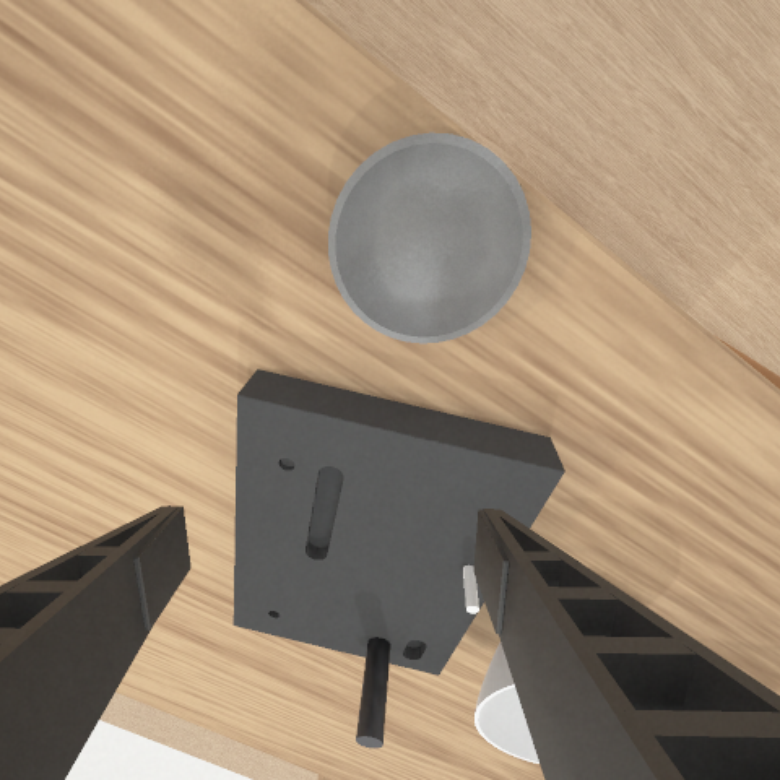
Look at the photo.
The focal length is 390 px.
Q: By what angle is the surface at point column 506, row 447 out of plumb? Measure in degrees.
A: 0 deg
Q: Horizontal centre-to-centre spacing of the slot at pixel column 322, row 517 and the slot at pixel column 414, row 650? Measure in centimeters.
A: 14.0 centimetres
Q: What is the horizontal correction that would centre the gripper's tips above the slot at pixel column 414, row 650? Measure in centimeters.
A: 22.3 centimetres
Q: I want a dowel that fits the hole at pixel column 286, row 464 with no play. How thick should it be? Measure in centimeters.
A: 0.9 centimetres
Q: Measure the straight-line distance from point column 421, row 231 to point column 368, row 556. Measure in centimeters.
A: 18.0 centimetres
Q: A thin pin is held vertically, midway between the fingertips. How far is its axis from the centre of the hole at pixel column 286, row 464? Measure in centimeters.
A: 7.2 centimetres
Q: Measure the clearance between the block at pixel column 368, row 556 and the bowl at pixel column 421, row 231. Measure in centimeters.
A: 4.1 centimetres
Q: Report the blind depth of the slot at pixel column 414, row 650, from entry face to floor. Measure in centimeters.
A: 0.9 centimetres
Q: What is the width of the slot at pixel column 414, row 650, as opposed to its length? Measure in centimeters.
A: 1.3 centimetres
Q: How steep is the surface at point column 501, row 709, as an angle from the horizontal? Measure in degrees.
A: 64 deg
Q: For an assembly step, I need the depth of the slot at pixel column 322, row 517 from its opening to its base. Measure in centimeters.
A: 0.9 centimetres
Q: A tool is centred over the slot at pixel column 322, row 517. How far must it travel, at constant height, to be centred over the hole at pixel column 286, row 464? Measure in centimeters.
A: 4.1 centimetres
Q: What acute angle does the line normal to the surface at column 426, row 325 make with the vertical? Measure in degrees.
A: 50 deg
